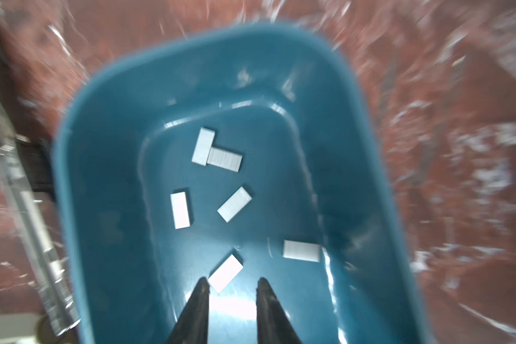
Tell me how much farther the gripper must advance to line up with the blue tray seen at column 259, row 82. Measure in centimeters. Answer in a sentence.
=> The blue tray seen at column 259, row 82 lies ahead of the gripper tips, along the gripper axis, by 9.1 cm.
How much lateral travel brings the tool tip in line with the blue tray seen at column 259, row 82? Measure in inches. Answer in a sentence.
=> Laterally, the blue tray seen at column 259, row 82 lies away from the gripper tips by 0.9 in to the right.
